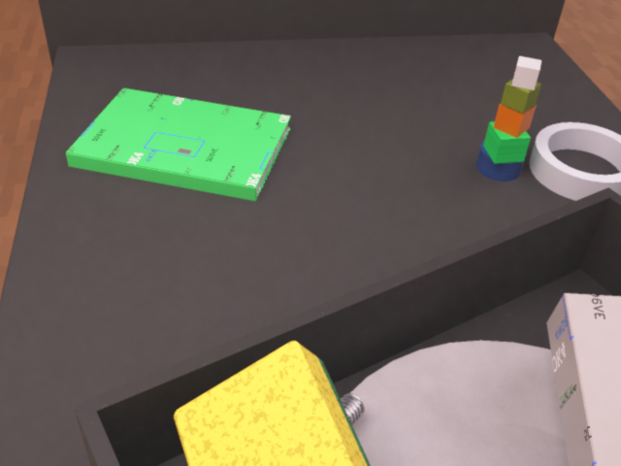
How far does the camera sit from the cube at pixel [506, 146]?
About 62.3 centimeters.
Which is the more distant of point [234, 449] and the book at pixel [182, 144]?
The book at pixel [182, 144].
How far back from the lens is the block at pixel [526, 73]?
About 58.3 centimeters.
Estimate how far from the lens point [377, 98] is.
About 75.5 centimeters.
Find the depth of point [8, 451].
About 41.9 centimeters.
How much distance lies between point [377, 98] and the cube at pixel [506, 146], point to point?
About 17.9 centimeters.
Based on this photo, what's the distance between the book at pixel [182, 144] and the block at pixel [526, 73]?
About 30.7 centimeters.
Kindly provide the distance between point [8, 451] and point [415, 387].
About 25.1 centimeters.
